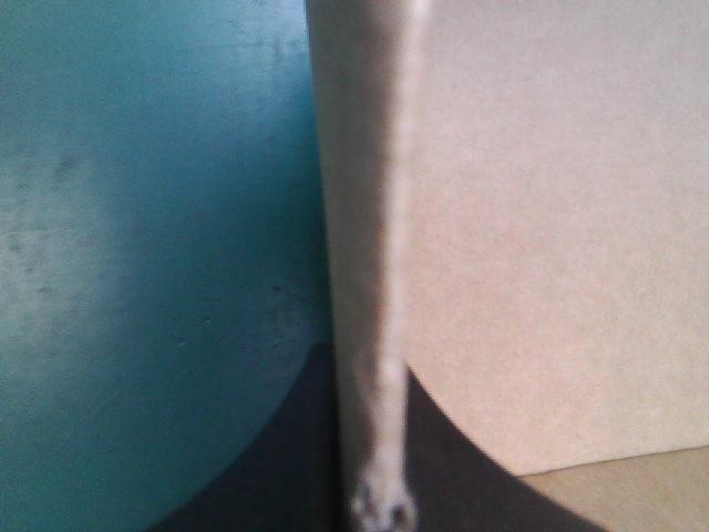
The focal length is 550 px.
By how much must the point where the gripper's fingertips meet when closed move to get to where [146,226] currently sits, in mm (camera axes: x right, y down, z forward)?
(-78, -36, 87)

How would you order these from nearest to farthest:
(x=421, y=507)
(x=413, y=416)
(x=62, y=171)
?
(x=421, y=507), (x=413, y=416), (x=62, y=171)

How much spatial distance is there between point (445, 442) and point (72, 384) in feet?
0.609

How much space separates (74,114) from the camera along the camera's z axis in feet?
0.645

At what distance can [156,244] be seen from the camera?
209 millimetres

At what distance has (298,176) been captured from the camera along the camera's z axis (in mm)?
210

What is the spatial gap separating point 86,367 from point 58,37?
122 mm

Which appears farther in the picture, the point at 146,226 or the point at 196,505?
the point at 146,226

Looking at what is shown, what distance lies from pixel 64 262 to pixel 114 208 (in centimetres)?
2.7

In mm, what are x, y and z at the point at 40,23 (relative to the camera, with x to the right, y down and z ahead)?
(-106, -74, 190)

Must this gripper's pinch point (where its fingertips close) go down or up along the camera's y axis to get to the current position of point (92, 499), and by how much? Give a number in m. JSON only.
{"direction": "down", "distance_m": 0.075}

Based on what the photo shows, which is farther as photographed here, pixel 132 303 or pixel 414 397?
pixel 132 303

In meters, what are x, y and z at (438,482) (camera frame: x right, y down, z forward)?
(0.011, 0.030, 0.068)

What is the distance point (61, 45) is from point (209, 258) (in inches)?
3.54

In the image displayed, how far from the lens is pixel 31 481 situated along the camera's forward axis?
0.222m

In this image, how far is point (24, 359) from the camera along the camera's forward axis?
0.694ft

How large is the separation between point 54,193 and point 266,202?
0.076 m

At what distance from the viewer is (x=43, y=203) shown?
0.201 metres

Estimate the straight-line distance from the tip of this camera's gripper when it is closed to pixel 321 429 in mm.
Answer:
38

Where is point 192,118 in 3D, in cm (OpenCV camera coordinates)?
(-5.8, -4.4, 20.1)

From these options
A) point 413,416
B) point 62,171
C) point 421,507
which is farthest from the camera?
point 62,171

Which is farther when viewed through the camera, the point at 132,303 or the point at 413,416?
the point at 132,303

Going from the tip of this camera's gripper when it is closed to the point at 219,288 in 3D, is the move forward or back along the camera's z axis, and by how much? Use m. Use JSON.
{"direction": "forward", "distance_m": 0.095}

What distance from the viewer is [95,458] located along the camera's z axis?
0.223 metres

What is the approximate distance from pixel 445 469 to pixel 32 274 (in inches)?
7.41

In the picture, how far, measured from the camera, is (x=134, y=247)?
0.208 m

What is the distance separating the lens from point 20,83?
19.3 cm
